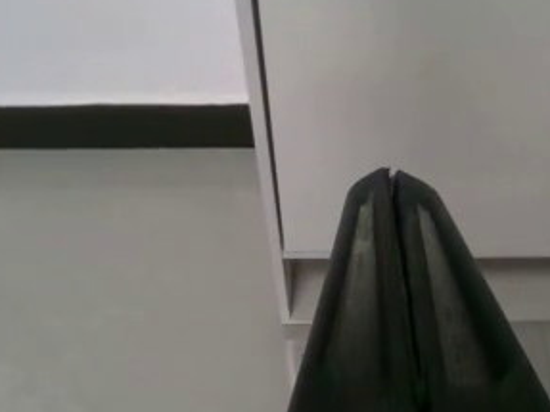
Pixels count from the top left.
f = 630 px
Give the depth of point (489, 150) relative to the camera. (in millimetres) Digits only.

356

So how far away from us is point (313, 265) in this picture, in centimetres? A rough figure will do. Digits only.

55

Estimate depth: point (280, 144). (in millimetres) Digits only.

359

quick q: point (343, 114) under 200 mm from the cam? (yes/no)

no

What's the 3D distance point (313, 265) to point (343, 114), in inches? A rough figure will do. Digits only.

9

